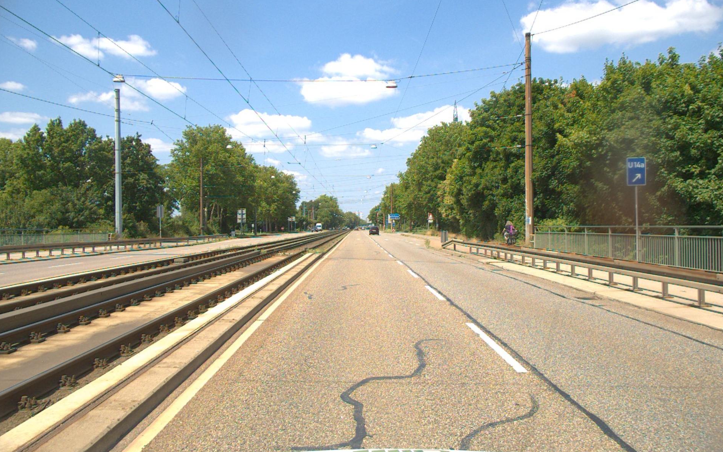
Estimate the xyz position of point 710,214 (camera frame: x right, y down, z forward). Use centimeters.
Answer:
(1174, -38, 2051)

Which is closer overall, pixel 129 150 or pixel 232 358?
pixel 232 358

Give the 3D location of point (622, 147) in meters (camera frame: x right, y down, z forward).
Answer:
(10.41, -2.97, 24.34)

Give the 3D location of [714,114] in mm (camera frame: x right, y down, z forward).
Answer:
(11926, -3585, 20552)

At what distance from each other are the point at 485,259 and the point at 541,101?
21.2 m

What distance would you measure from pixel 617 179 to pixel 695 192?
485cm

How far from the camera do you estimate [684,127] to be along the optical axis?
21172 millimetres

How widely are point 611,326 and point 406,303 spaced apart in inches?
152

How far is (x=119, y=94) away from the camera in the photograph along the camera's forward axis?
52.7 meters

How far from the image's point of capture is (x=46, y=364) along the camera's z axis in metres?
6.80

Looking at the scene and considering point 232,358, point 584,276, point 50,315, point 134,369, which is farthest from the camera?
point 584,276

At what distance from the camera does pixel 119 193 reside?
2066 inches

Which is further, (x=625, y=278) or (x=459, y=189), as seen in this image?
(x=459, y=189)

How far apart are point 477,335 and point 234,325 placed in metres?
3.34

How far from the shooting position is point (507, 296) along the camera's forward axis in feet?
42.8

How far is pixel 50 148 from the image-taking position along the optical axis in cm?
5267

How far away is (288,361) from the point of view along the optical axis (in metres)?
6.78

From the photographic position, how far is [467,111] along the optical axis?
176ft

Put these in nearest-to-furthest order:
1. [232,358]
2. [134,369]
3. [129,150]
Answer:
[134,369] < [232,358] < [129,150]

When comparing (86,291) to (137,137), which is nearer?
(86,291)

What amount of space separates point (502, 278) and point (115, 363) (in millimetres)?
12461

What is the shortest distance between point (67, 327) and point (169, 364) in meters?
3.46

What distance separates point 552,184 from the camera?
34.8 m
